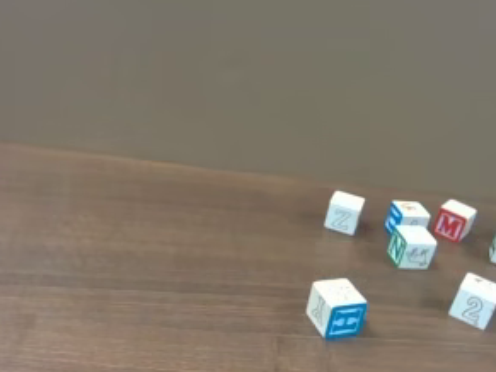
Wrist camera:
To slide the baseball cube @ x=338, y=302 to the nearest side edge of the photo, which way should it move, right or left?
right

If you scatter-plot the objects' pixel coordinates on matplotlib's default y-up axes without inverting them, which of the baseball cube @ x=338, y=302 or the blue-marked cube @ x=409, y=214 is plotted higher?
the baseball cube

Suppose the picture is drawn on a screen starting at its top row. Which shows up first, the blue-marked cube @ x=409, y=214 or the baseball cube @ x=338, y=302?
the blue-marked cube

